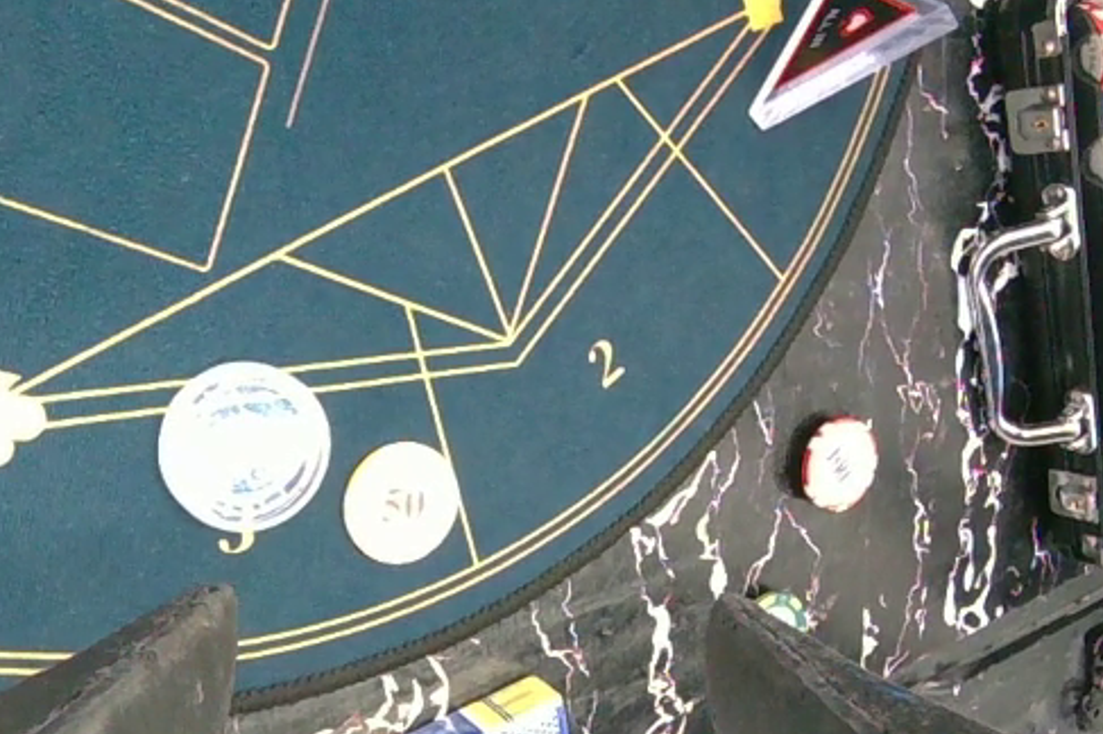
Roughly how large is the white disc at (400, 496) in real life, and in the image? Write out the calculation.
Actual span ~ 4.0 cm
Endpoints: (400, 442), (400, 562)
Span in pixels = 562 - 442 = 120 px
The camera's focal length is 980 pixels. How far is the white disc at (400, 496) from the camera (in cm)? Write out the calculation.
Depth = focal length * actual span / span in pixels = 980 * 4.0 / 120 = 32.7 cm
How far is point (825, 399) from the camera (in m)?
0.42
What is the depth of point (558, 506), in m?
0.36
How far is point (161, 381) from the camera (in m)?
0.27
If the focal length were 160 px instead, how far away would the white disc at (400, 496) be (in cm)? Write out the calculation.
Depth = focal length * actual span / span in pixels = 160 * 4.0 / 120 = 5.3 cm
